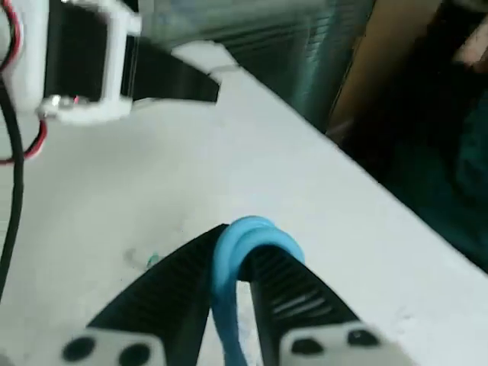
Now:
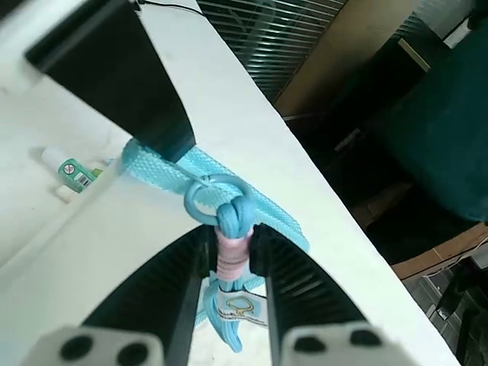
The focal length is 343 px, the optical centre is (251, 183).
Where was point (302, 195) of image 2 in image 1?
[370, 220]
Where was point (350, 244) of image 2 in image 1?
[435, 259]
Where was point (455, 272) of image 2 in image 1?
out of view
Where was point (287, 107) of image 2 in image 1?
[346, 113]
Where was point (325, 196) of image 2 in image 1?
[395, 214]
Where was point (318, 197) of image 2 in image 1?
[388, 218]
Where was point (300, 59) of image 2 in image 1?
[345, 66]
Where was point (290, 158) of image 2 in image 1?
[350, 185]
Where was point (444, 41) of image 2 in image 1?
out of view
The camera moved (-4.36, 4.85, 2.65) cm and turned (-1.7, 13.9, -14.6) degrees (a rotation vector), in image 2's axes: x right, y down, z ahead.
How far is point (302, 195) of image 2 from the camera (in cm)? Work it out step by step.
Match in image 1: (370, 220)
Lens distortion: small
Corrected for the turn = (370, 220) rotated by (1.7, -13.9, 14.6) degrees = (272, 225)
Disparity in x = 272 − 302 = -30 px
Pixels from centre = 272 − 251 = 21 px
Depth = (focal length × move right − pixels from centre × move ahead) ÷ disparity = (343 × (-4.36) − 21 × 2.65) ÷ (-30) = (-1495.48 − 55.65) ÷ (-30) = -1551.13 ÷ (-30) = 51.7 cm
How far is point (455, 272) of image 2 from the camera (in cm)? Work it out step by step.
Match in image 1: out of view, so can't triangulate
Depth by eye ≈ 200.0 cm
